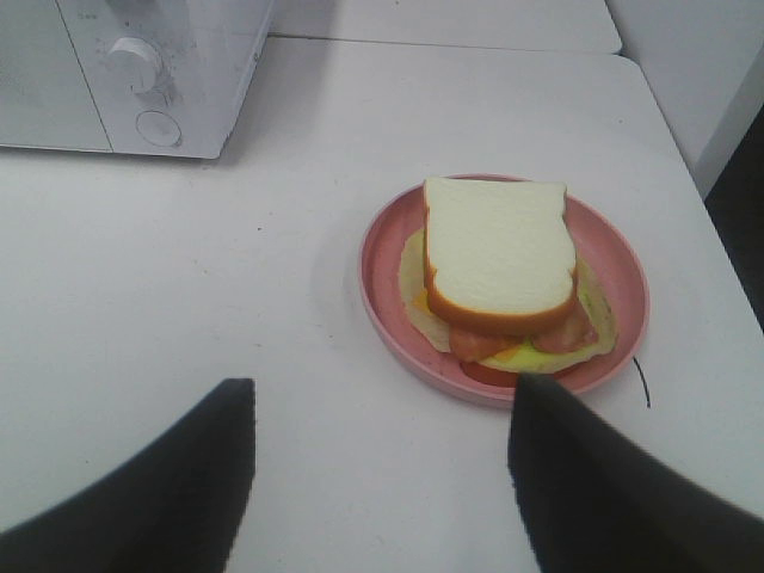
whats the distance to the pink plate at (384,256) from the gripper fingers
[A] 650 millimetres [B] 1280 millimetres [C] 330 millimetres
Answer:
C
